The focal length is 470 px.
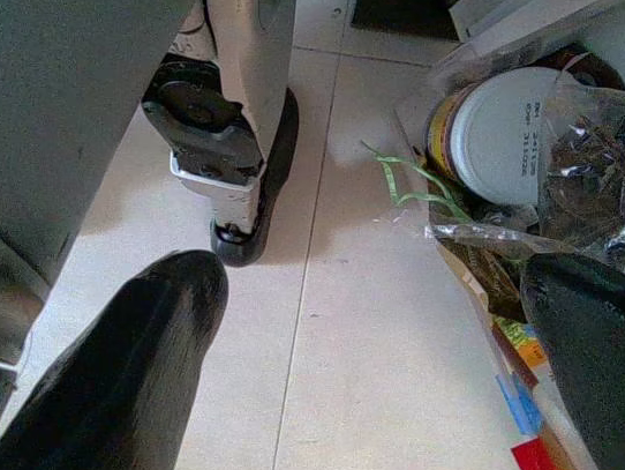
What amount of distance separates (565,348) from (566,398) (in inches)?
0.44

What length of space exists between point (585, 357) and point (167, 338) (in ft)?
0.236

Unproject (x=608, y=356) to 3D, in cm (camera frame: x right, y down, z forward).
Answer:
(4.8, 2.0, 7.8)

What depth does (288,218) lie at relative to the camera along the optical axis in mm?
590

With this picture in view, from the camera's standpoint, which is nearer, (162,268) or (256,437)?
(162,268)

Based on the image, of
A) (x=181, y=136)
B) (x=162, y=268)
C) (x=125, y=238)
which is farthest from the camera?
(x=125, y=238)

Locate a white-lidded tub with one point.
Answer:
(499, 141)

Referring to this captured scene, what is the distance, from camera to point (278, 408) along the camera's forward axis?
602 millimetres

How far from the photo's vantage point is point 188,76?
0.262 metres

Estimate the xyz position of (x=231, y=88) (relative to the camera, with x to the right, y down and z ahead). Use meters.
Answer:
(-0.046, -0.082, 0.258)

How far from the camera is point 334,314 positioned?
598 mm

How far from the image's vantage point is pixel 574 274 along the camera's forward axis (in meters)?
0.086

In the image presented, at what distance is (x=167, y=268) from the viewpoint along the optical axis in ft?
0.272

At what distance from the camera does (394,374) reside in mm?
603

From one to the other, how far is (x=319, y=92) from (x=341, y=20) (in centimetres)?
9.9

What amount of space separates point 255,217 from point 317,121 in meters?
0.143

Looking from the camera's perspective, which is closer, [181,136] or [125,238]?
[181,136]

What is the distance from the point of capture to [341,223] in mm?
594
